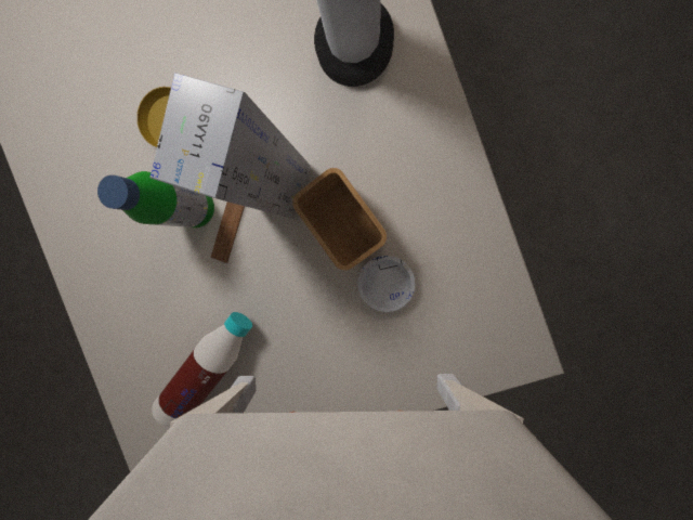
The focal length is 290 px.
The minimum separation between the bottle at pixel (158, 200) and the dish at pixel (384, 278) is 203 mm.
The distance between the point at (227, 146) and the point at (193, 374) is 275 mm.
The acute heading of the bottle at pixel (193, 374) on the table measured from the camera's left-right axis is 51°.
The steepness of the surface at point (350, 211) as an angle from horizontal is 0°.
